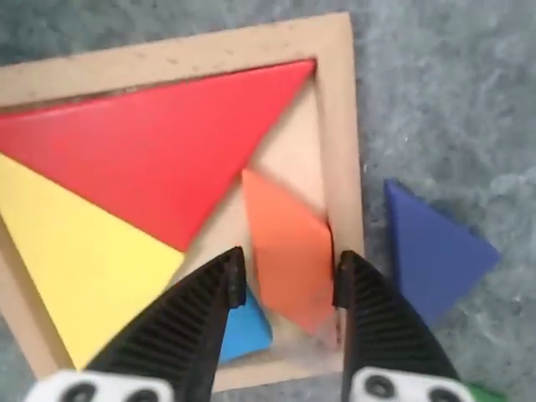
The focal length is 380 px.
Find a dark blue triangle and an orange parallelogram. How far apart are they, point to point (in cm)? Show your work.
Dark blue triangle: at (431, 251), depth ≈ 13.1 cm
Orange parallelogram: at (289, 242), depth ≈ 13.2 cm
Offset in the image plane ≈ 4.9 cm
Depth offset = 13.2 - 13.1 = 0.1 cm
Total distance = √(offset in the image plane² + depth offset²) = √(4.9² + 0.1²) = 4.9 cm
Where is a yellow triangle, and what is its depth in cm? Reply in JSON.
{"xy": [84, 269], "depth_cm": 13.5}
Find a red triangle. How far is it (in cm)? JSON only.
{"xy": [158, 159], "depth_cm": 11.9}
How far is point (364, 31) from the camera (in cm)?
11.1
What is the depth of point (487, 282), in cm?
14.4
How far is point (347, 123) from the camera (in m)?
0.116
